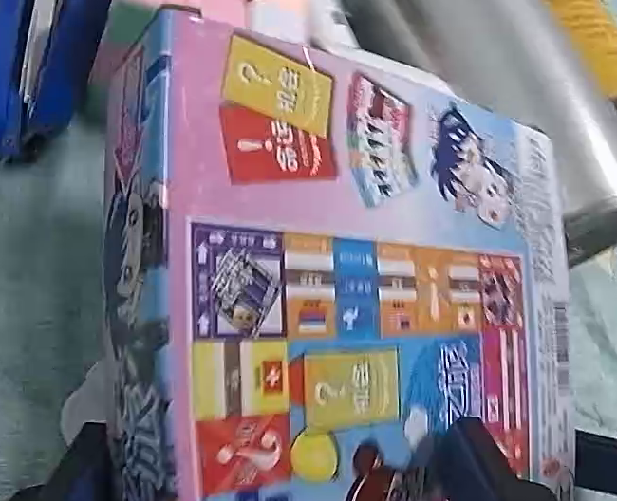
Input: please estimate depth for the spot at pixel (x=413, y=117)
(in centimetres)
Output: 12.7cm
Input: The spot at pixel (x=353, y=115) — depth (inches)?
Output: 4.5in
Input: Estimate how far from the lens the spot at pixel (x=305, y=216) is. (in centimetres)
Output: 10.4cm
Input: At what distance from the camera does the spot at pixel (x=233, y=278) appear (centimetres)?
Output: 9.3cm
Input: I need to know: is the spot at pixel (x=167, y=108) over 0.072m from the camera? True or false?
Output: True
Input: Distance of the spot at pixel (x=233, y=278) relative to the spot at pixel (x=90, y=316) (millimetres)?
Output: 80mm
